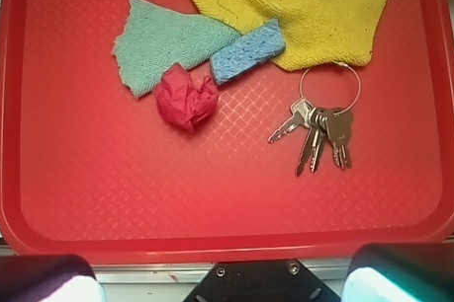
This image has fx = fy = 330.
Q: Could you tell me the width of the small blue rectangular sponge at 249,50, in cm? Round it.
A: Approximately 3 centimeters.
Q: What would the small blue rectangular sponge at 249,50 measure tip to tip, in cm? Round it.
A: Approximately 7 centimeters.
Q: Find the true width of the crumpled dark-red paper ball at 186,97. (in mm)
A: Approximately 52 millimeters.
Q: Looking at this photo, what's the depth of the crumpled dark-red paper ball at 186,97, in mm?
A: Approximately 256 millimeters.
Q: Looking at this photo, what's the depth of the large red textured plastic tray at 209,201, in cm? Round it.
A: Approximately 28 centimeters.
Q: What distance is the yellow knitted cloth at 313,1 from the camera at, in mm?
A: Approximately 265 millimeters.
